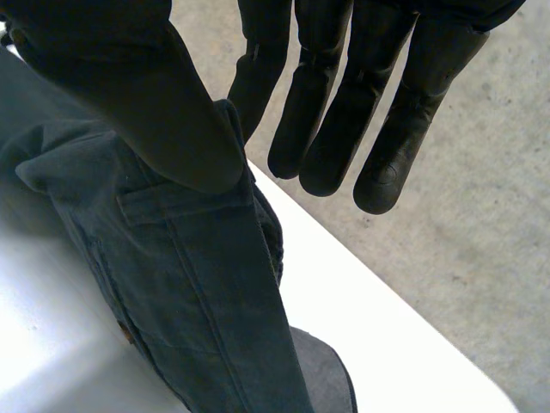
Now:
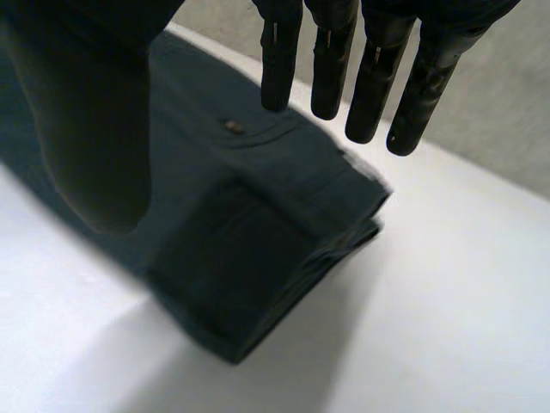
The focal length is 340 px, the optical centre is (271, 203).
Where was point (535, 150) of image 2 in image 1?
[434, 287]
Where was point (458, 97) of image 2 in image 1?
[386, 229]
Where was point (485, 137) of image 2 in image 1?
[400, 266]
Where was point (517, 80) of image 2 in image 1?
[430, 230]
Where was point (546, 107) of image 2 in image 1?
[447, 257]
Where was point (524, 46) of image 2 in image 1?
[439, 207]
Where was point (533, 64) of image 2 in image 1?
[442, 222]
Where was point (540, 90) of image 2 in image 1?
[444, 243]
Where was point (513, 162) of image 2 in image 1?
[417, 291]
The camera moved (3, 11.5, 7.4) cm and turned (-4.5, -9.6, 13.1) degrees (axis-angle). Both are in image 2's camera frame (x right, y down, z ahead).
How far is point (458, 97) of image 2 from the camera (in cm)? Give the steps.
In image 1: (386, 229)
Lens distortion: small
Corrected for the turn = (386, 229) rotated by (4.5, 9.6, -13.1) degrees = (454, 168)
Parallax in y = 168 - 97 = 71 px
Pixels from centre = 168 - 203 = -35 px
Depth = (focal length * move down - pixels from centre * move ahead) / parallax = (340 * 11.5 - (-35) * 7.4) / 71 = (3910 - (-259)) / 71 = 4169 / 71 = 58.7 cm
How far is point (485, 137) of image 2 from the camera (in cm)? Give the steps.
In image 1: (400, 266)
Lens distortion: small
Corrected for the turn = (400, 266) rotated by (4.5, 9.6, -13.1) degrees = (477, 203)
Parallax in y = 203 - 137 = 66 px
Pixels from centre = 203 - 203 = 0 px
Depth = (focal length * move down - pixels from centre * move ahead) / parallax = (340 * 11.5 - 0 * 7.4) / 66 = (3910 - 0) / 66 = 3910 / 66 = 59.2 cm
